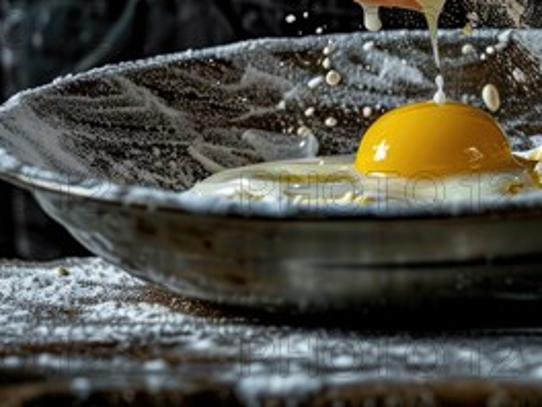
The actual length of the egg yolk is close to 4 centimetres.
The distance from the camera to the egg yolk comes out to 63 centimetres.
